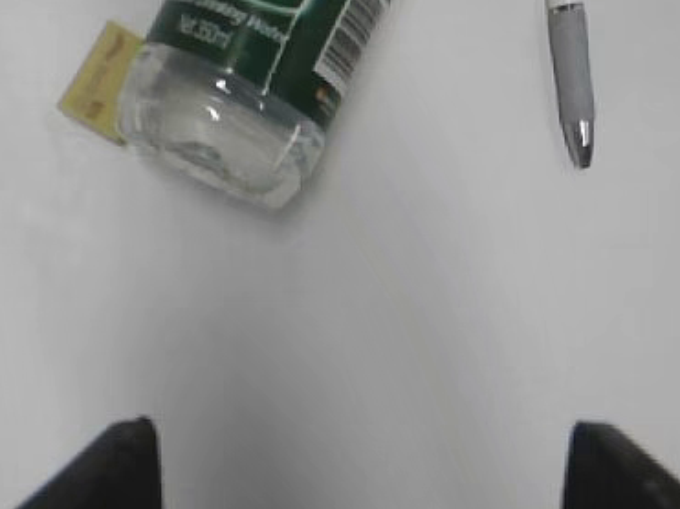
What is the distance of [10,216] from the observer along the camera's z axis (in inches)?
11.12

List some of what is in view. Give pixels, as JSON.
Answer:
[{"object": "water bottle", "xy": [270, 43]}]

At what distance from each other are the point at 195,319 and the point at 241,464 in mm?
50

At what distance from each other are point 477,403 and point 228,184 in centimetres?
11.7

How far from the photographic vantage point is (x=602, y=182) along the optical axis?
1.036ft

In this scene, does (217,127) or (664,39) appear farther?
(664,39)

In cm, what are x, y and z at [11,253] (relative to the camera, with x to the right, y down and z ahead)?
(-10.2, 0.0, 28.3)

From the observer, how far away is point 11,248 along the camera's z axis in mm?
283

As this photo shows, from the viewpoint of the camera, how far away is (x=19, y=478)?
0.932 feet

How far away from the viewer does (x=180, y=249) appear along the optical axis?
0.29 m

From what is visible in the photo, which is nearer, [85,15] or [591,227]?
[85,15]

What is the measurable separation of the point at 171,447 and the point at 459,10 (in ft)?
0.57

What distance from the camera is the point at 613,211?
317 mm

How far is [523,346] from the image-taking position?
0.31m

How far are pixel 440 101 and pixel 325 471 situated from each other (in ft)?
0.43

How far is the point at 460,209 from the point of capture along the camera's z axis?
30.7 centimetres

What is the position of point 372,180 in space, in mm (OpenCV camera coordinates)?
(11, -25, 301)

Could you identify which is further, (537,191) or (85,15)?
(537,191)
